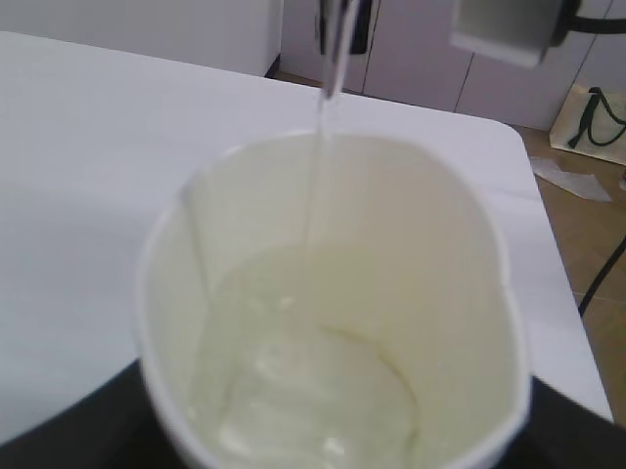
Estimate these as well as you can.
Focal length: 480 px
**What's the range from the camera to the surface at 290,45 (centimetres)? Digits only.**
206.6

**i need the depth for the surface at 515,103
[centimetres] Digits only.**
203.9

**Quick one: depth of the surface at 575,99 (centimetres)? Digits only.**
194.9

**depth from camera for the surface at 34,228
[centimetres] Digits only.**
30.2

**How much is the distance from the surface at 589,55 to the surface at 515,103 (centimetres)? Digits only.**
30.6

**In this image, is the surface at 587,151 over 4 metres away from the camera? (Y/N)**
N

